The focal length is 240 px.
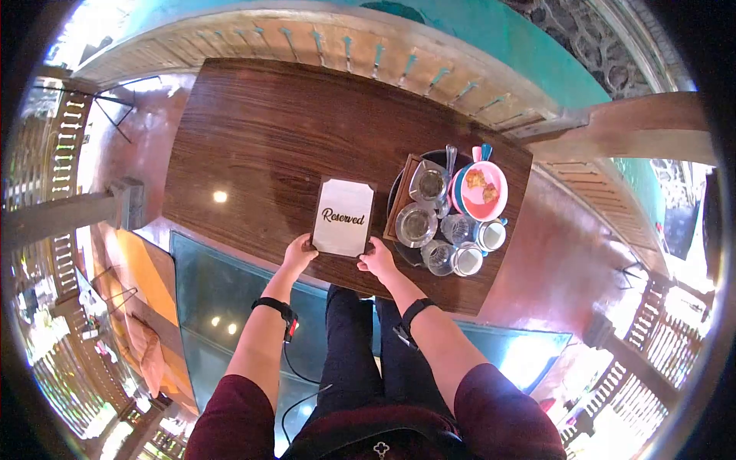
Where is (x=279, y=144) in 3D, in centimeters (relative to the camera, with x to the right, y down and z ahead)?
(-23.2, -23.5, 60.0)

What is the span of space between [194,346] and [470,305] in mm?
1714

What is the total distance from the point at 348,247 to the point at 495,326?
1150mm

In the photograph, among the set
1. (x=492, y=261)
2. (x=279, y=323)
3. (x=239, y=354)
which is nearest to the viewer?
(x=239, y=354)

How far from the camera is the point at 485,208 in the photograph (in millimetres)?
583

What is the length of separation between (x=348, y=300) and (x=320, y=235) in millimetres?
455

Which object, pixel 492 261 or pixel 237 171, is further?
pixel 492 261

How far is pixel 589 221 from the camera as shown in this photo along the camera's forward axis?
1.113 m

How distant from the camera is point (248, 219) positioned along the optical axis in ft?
2.026

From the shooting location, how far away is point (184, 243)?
3.408 ft

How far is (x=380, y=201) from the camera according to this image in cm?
66.0

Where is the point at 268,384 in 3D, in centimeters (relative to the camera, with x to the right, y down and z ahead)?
(-13.3, 22.0, 25.8)

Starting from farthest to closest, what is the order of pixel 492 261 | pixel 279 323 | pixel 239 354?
pixel 492 261 → pixel 279 323 → pixel 239 354

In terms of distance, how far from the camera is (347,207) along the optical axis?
0.579m

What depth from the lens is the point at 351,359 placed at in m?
0.639

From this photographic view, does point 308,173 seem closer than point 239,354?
No

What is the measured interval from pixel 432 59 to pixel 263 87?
18.91 inches

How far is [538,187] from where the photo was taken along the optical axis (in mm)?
1016

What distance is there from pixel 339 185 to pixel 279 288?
286 mm

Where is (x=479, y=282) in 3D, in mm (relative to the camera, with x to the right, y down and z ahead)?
(374, 172, 674)

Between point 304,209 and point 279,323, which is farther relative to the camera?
point 304,209

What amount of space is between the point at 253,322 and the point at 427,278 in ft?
1.621

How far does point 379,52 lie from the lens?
1.639ft
